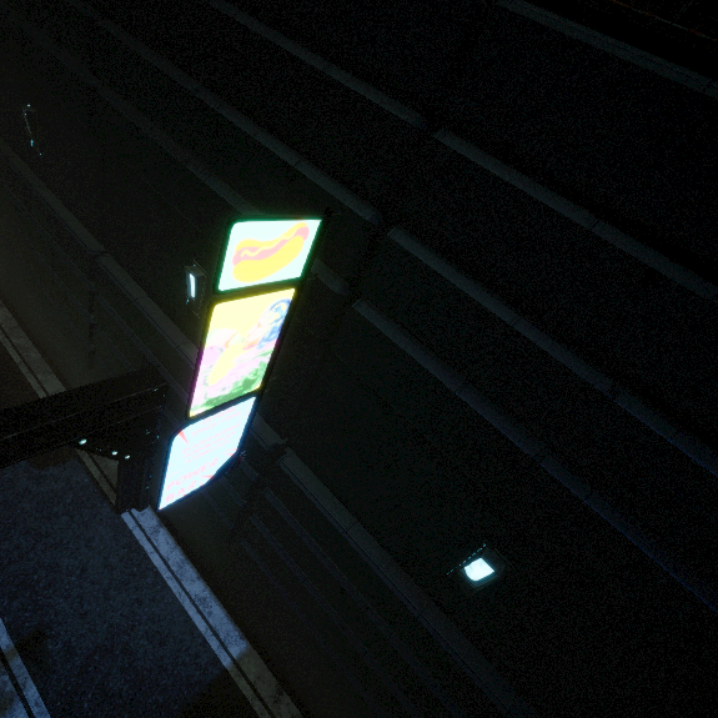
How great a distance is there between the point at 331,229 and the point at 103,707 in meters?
10.1

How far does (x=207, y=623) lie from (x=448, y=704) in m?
6.24

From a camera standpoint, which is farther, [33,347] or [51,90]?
[33,347]

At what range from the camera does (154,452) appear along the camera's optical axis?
911 centimetres

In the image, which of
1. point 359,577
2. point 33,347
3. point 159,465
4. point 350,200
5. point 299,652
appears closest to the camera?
point 350,200

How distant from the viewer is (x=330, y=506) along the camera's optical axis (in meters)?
6.18

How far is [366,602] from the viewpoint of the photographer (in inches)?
246

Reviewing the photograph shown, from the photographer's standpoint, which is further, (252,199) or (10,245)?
(10,245)

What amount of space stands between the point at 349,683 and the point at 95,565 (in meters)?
6.56

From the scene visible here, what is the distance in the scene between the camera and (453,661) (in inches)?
210

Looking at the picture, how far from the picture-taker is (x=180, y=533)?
10407 mm

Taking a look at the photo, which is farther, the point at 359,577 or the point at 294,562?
the point at 294,562

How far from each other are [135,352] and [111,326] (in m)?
1.00

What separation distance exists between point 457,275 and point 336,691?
859cm

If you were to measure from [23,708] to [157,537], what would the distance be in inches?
149

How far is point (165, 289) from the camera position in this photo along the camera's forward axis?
24.4 feet

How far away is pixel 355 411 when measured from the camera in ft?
17.8

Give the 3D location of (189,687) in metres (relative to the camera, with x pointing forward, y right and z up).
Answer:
(8.28, -3.68, -7.09)

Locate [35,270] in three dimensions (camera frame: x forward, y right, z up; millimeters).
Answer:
(10667, -8828, 2413)

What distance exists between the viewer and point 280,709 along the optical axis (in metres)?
8.65

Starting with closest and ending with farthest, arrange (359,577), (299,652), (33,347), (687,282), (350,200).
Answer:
(687,282) → (350,200) → (359,577) → (299,652) → (33,347)

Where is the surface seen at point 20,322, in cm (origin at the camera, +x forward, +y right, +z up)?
(1340, -1167, 124)

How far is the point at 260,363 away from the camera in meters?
5.27
